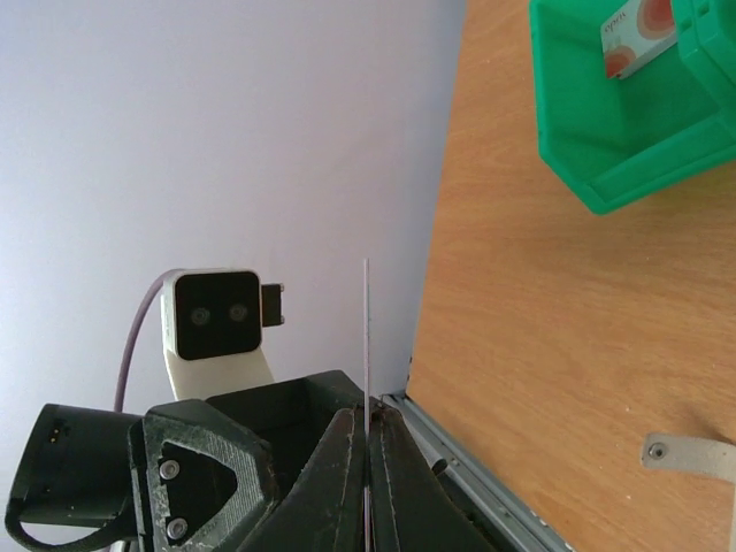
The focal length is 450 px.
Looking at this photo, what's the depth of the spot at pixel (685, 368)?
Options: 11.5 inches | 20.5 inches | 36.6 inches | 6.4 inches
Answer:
11.5 inches
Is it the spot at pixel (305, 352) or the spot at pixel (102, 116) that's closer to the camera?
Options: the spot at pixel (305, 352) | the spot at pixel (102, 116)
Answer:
the spot at pixel (102, 116)
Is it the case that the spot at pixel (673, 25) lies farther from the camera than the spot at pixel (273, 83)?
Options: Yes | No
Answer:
No
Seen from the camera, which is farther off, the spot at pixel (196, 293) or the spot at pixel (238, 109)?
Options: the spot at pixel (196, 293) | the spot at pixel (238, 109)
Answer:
the spot at pixel (238, 109)
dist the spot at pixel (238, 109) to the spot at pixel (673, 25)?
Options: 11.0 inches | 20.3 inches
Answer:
20.3 inches
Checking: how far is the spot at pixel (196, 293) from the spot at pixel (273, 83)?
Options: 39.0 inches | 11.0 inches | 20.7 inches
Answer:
20.7 inches
